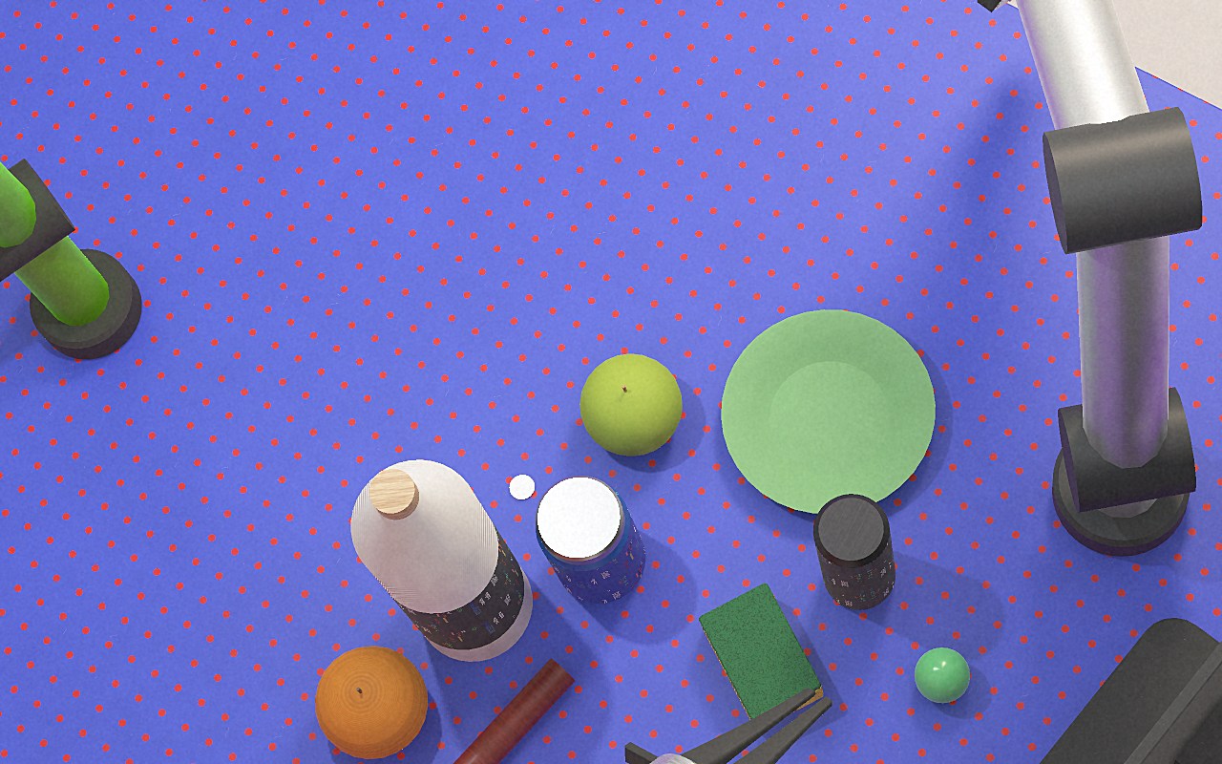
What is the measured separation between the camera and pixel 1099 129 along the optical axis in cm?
171.6

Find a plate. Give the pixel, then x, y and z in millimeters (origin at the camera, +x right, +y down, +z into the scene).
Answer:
(828, 410), at (163, 21, 2152)

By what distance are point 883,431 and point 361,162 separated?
470mm

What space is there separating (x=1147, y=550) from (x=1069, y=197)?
0.463m

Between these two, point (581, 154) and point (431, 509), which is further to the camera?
point (581, 154)

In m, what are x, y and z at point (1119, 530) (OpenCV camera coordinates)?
(0.366, 0.107, 2.065)

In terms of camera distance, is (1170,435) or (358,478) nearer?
(1170,435)

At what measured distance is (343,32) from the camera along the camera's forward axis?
2306mm

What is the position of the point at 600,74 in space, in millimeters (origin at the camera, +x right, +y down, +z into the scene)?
(-8, -242, 2265)

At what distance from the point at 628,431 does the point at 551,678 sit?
0.189 metres

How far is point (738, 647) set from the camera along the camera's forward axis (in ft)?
6.791

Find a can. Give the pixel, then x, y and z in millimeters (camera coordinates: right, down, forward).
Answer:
(854,551), at (168, 117, 1983)

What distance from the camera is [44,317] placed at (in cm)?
222.4

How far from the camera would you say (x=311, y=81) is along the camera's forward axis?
2.296 metres

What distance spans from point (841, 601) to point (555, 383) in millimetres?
282

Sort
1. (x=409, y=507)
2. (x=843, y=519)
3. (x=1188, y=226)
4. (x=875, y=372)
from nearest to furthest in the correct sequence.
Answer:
(x=1188, y=226), (x=409, y=507), (x=843, y=519), (x=875, y=372)

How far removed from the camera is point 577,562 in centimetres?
202.4

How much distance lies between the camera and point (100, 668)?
7.109ft

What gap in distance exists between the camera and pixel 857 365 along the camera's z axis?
2.160 metres
